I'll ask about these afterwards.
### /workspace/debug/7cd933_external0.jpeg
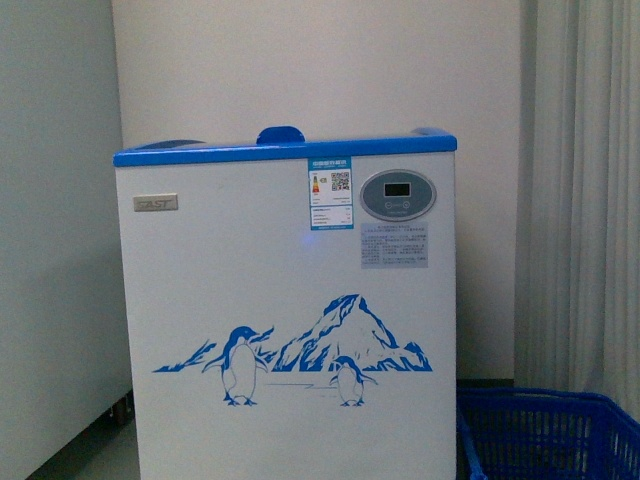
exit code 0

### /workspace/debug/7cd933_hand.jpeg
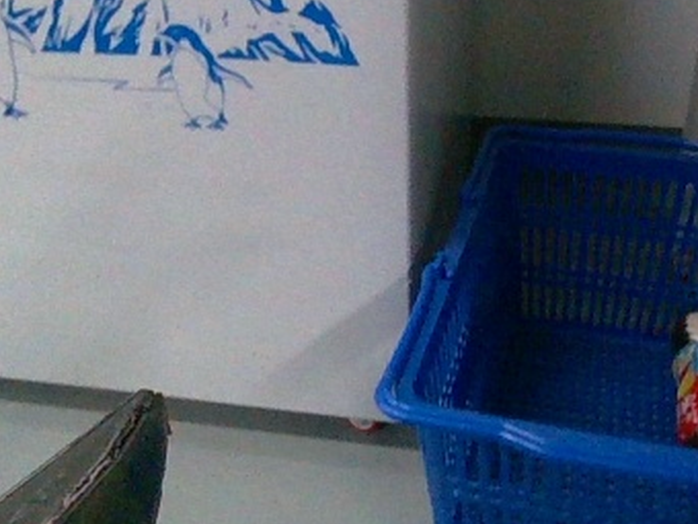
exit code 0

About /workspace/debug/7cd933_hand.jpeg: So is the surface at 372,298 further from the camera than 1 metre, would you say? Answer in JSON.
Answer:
{"value": false}
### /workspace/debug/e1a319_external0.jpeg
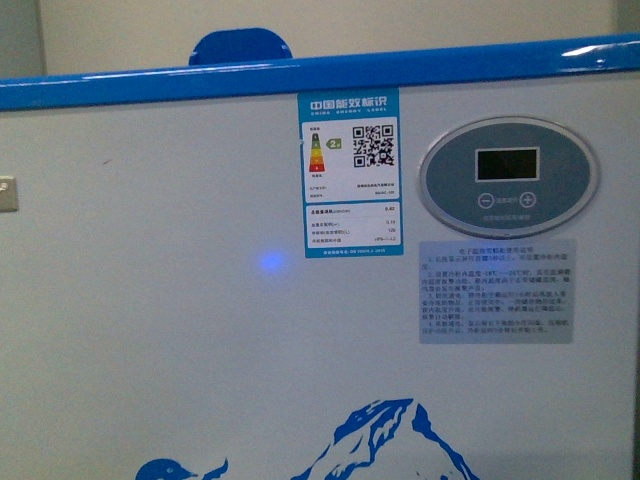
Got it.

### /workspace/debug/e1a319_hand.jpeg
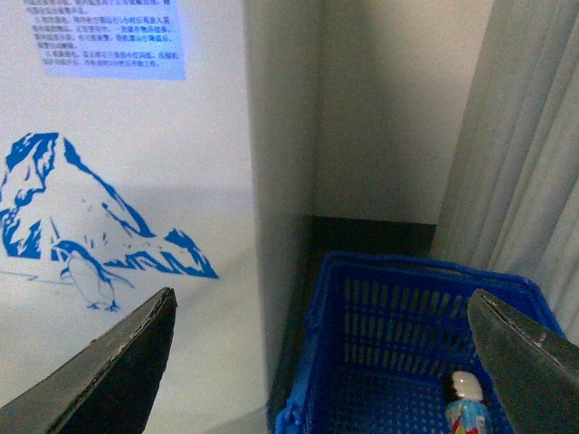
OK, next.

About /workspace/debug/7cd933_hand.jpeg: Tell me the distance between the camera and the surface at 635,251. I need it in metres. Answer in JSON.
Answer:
{"value_m": 0.865}
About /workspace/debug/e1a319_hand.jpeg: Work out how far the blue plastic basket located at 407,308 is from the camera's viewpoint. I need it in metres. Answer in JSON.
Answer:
{"value_m": 0.609}
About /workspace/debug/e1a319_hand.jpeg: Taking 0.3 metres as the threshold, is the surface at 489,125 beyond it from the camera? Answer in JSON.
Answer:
{"value": true}
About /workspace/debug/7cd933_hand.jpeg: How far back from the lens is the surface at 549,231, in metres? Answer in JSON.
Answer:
{"value_m": 0.881}
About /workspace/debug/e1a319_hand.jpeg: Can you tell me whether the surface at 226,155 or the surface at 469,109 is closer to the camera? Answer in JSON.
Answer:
{"value": "surface at 226,155"}
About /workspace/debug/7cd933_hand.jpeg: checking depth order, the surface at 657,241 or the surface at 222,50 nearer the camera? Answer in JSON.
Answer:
{"value": "surface at 222,50"}
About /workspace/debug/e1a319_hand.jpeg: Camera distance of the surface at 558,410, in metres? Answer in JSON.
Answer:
{"value_m": 0.071}
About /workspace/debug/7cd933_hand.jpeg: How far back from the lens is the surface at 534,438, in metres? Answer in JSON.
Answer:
{"value_m": 0.548}
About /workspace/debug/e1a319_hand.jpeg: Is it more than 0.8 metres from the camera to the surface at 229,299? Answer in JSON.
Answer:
{"value": false}
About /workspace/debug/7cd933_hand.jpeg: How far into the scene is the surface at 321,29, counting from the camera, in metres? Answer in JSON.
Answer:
{"value_m": 0.599}
